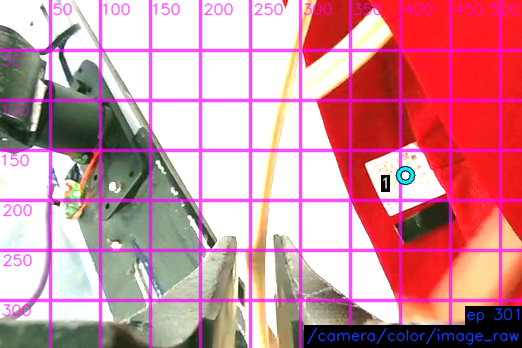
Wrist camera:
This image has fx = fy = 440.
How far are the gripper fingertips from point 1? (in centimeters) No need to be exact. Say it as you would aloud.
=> eleven centimetres
